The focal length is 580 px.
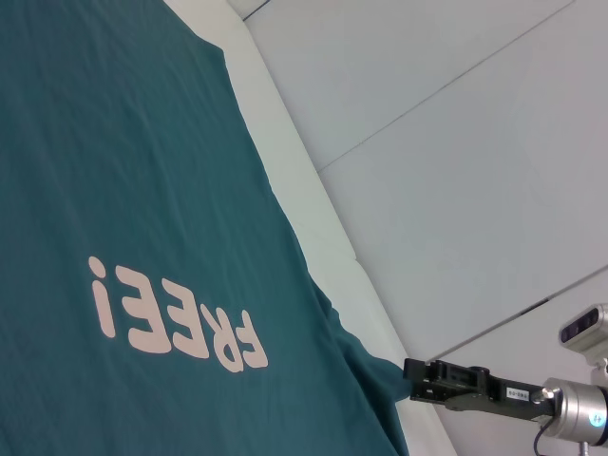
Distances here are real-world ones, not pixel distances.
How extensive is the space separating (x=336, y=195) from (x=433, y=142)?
0.599 ft

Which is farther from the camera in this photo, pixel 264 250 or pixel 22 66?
pixel 264 250

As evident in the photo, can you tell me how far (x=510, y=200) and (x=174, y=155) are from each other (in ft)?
1.856

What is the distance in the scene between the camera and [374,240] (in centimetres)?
95.1

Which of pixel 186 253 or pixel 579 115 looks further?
pixel 579 115

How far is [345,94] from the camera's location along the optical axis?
3.414 ft

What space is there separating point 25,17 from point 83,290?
21.9 cm

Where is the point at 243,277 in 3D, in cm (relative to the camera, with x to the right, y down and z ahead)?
(-4.6, 3.9, 48.7)

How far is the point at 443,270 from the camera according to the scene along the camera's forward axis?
0.891m

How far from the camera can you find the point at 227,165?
0.604 metres

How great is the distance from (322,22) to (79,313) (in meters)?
0.925

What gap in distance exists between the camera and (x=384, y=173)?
0.975 m

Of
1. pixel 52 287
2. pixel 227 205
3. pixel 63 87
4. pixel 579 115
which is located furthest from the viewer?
pixel 579 115

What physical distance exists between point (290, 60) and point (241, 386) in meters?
0.837

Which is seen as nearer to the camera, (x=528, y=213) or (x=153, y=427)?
(x=153, y=427)

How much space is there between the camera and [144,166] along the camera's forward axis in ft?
1.433

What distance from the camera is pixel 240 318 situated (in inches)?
17.47

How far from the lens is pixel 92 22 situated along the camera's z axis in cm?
49.7

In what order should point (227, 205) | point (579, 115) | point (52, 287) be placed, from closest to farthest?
point (52, 287) → point (227, 205) → point (579, 115)

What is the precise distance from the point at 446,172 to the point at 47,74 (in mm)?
674

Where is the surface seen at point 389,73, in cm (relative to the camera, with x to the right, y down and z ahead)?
(15.9, -27.5, 101.1)

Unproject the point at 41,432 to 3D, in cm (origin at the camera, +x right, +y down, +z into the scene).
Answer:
(-10.1, 8.0, 23.1)

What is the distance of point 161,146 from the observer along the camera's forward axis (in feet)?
1.589
